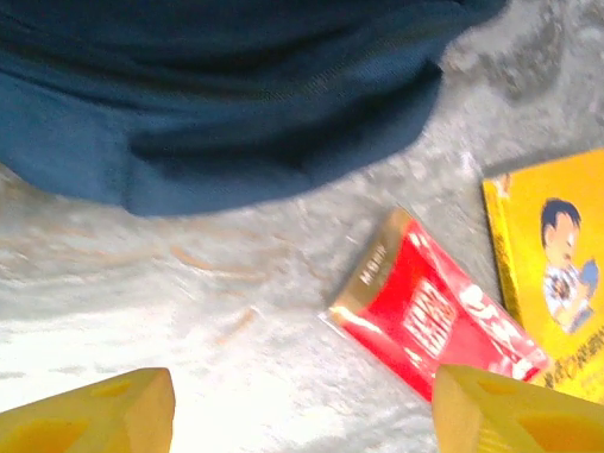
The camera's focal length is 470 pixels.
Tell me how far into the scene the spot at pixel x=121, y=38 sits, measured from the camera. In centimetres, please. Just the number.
15.8
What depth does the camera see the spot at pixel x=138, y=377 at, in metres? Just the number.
0.084
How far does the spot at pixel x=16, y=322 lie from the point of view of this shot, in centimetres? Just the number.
17.8
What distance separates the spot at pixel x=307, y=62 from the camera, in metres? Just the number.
0.180
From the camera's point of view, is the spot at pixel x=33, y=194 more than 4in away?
Yep
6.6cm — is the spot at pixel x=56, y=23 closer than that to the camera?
Nope
